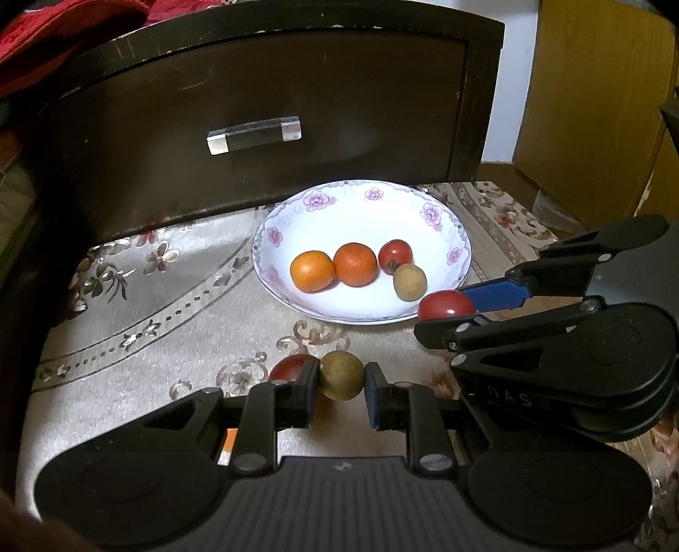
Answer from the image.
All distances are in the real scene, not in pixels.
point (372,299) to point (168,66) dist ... 282 mm.
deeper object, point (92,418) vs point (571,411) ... Point (92,418).
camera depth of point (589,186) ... 558 mm.
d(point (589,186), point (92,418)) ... 954 mm.
